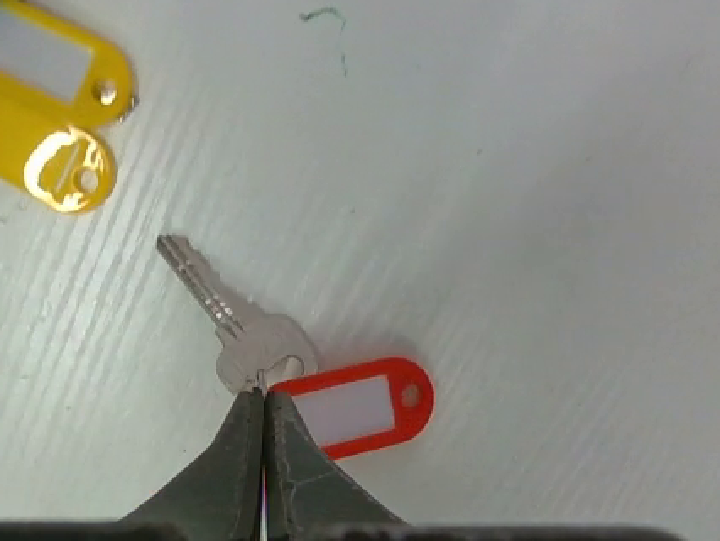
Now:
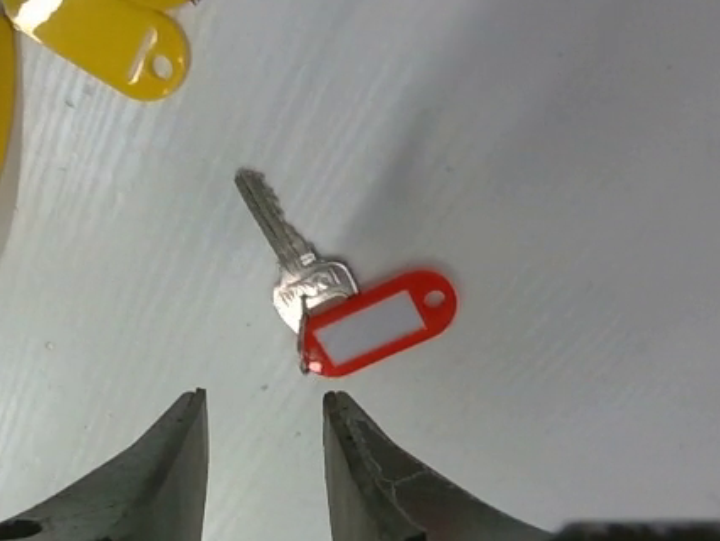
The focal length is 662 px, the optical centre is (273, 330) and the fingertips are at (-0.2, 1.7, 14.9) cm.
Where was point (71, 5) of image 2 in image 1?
[2, 126]
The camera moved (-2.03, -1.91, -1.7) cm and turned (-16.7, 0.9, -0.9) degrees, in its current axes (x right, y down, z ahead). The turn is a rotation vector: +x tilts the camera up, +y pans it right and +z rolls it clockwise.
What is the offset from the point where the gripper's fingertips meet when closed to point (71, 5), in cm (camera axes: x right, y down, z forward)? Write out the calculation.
Same point in image 1: (2, 126)
Lens distortion: small
Corrected for the turn = (2, 126) rotated by (16.7, -0.9, 0.9) degrees = (-47, -122)
Disparity in y = -122 - 5 = -127 px
Pixels from centre = -122 - 330 = -452 px
Depth = (focal length × move down - pixels from centre × move ahead) / disparity = (662 × (-1.91) - (-452) × (-1.7)) / (-127) = (-1264.42 - 768.4) / (-127) = -2032.82 / (-127) = 16.0 cm
Right of the camera = (x - centre x) × depth / focal length = (71 - 273) × 16.0 / 662 = -4.9 cm
Down from the camera = (y - centre y) × depth / focal length = (5 - 330) × 16.0 / 662 = -7.9 cm
From the fingertips = (right, down, depth) - fingertips = (-4.9, -7.9, 16.0) - (-0.2, 1.7, 14.9) = (-4.7, -9.6, 1.1) cm
Between the fingers? no
